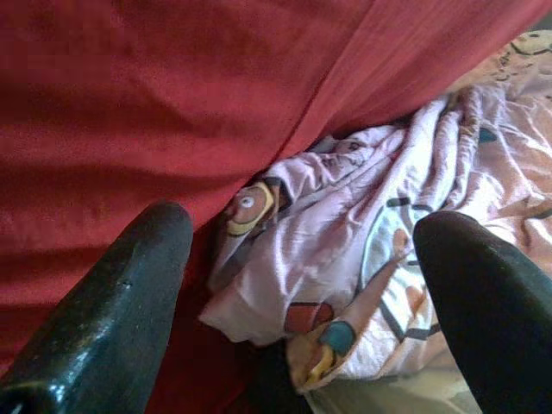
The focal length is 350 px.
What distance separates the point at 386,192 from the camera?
0.416m

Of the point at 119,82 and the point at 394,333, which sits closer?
the point at 119,82

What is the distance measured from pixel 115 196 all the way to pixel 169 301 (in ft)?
0.350

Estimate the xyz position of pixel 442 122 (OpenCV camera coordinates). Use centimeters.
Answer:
(29.3, -14.6, 60.8)

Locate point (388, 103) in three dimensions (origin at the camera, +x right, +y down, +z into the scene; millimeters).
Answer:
(155, -140, 475)

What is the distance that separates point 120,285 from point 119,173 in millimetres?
107

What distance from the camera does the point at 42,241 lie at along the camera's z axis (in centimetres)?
16.2

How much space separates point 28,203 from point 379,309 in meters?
0.309

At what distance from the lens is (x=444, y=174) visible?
496 mm

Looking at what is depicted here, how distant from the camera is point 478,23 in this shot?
37.8cm

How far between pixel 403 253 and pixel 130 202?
1.026 ft

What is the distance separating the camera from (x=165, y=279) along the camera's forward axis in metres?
0.080

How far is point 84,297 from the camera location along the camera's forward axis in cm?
6.1

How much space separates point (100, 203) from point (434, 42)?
0.351m

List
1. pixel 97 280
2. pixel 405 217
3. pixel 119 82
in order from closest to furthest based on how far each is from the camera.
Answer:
pixel 97 280 → pixel 119 82 → pixel 405 217

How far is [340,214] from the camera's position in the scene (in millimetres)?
397

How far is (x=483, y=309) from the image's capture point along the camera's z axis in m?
0.071

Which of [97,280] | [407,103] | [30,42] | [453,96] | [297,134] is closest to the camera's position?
[97,280]

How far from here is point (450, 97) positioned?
0.707m

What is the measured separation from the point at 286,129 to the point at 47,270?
17.2 centimetres

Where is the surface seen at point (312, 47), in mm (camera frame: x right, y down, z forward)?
(19, -82, 180)

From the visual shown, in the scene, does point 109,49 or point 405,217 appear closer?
point 109,49
